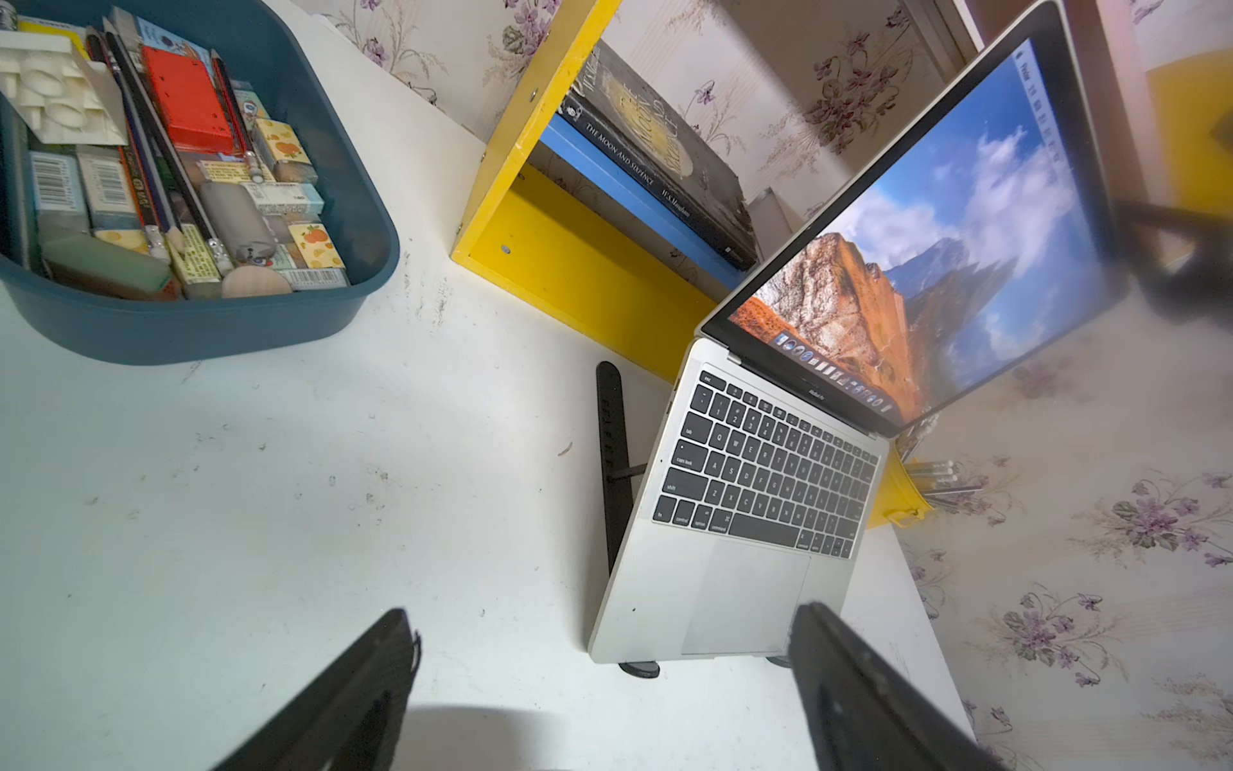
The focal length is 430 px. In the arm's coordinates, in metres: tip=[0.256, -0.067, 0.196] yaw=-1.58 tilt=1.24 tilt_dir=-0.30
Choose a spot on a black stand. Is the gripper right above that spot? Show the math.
Black stand: pixel (611, 441)
Going straight down, the gripper lands at: (360, 689)
Offset right in the image ≈ 0.153 m
Offset up in the image ≈ 0.182 m
Image right, in the arm's axes = (cos(yaw), sin(yaw)) = (cos(-1.58), sin(-1.58)) = (-0.009, -1.000)
Image up, in the arm's axes = (-sin(yaw), cos(yaw)) = (1.000, -0.009)
Move = offset right * image right + offset up * image up = 0.153 * (-0.009, -1.000) + 0.182 * (1.000, -0.009) = (0.181, -0.155) m
Target = tip + move = (0.256, -0.067) + (0.181, -0.155) = (0.437, -0.222) m
Distance to move = sqrt(0.181^2 + (-0.155)^2) = 0.238 m
Lined up (within 0.02 m)? 0.238 >= 0.02, so no
